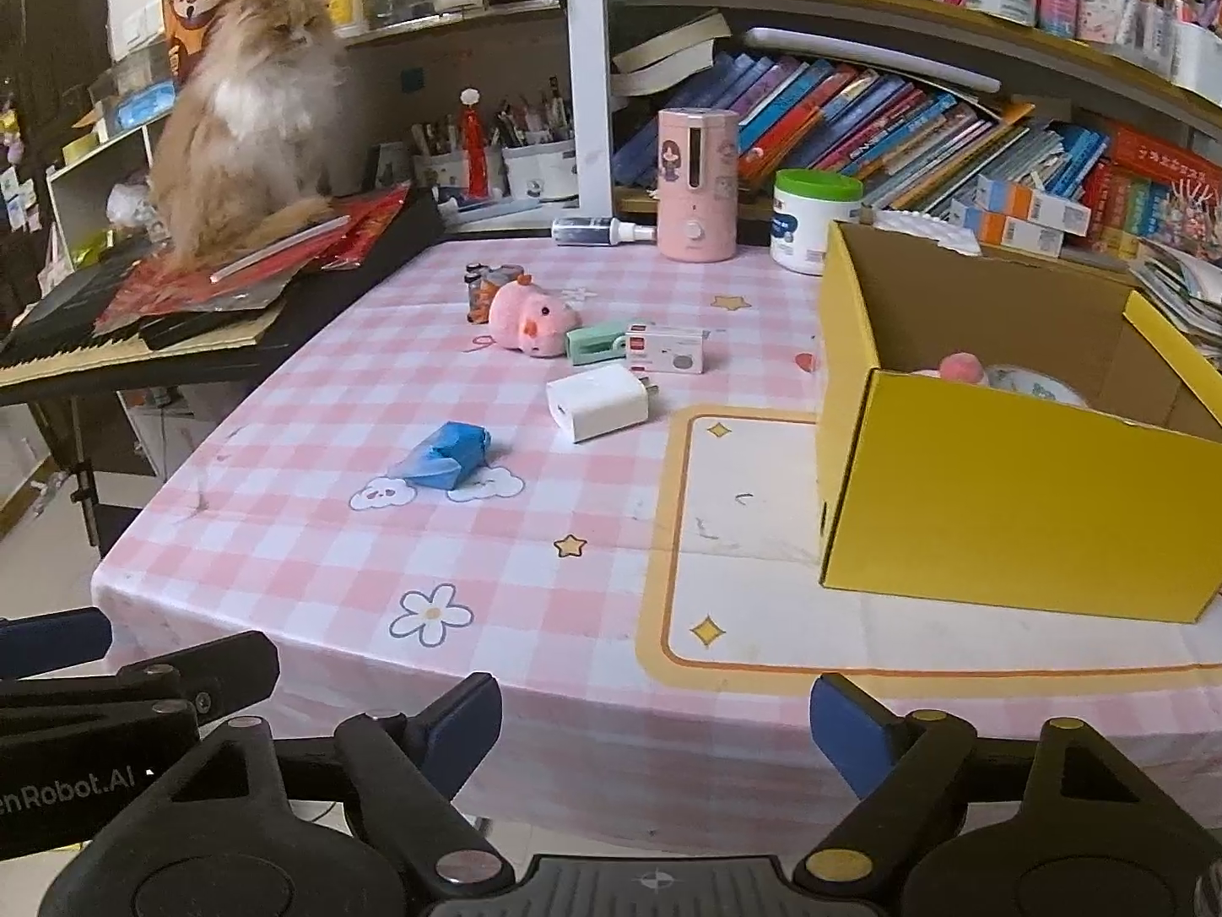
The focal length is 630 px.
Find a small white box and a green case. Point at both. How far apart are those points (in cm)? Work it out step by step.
Small white box: at (667, 350), depth ≈ 43.4 cm
Green case: at (593, 343), depth ≈ 44.5 cm
Offset in the image plane ≈ 5.4 cm
Depth offset = 44.5 − 43.4 = 1.1 cm
Distance = √(offset in the image plane² + depth offset²) = √(5.4² + 1.1²) = 5.5 cm
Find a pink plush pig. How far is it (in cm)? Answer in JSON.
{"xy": [531, 321], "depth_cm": 44.0}
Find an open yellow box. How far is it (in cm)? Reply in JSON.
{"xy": [1030, 487], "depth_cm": 23.2}
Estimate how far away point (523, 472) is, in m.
0.363
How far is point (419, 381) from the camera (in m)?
0.446
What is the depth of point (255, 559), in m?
0.312
